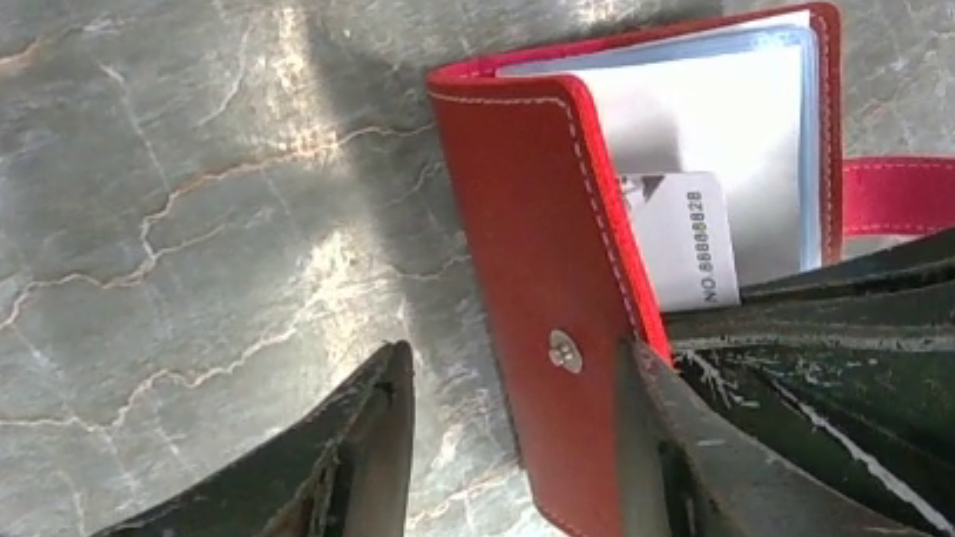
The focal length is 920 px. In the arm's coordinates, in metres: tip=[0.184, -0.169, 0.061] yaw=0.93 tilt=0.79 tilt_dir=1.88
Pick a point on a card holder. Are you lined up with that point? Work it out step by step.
Card holder: pixel (564, 282)
Spot straight below the gripper: (381, 287)
Offset right in the picture ≈ 0.020 m
Offset up in the picture ≈ 0.007 m
Picture right, in the arm's axes = (cos(yaw), sin(yaw)) = (cos(0.93), sin(0.93)) = (0.598, 0.802)
Picture up, in the arm's axes = (-sin(yaw), cos(yaw)) = (-0.802, 0.598)
Move = offset right × picture right + offset up × picture up = 0.020 × (0.598, 0.802) + 0.007 × (-0.802, 0.598) = (0.006, 0.020) m
Goal = tip + move = (0.184, -0.169) + (0.006, 0.020) = (0.190, -0.149) m
Distance to move = √(0.006² + 0.020²) = 0.021 m
Lined up (within 0.02 m)? 0.021 ≥ 0.02, so no
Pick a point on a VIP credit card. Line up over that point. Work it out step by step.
VIP credit card: pixel (679, 212)
Spot straight below the gripper: (381, 287)
Offset right in the picture ≈ 0.045 m
Offset up in the picture ≈ 0.018 m
Picture right, in the arm's axes = (cos(yaw), sin(yaw)) = (cos(0.93), sin(0.93)) = (0.598, 0.802)
Picture up, in the arm's axes = (-sin(yaw), cos(yaw)) = (-0.802, 0.598)
Move = offset right × picture right + offset up × picture up = 0.045 × (0.598, 0.802) + 0.018 × (-0.802, 0.598) = (0.012, 0.047) m
Goal = tip + move = (0.184, -0.169) + (0.012, 0.047) = (0.196, -0.122) m
Distance to move = √(0.012² + 0.047²) = 0.049 m
Already lined up (within 0.02 m)? 0.049 ≥ 0.02, so no
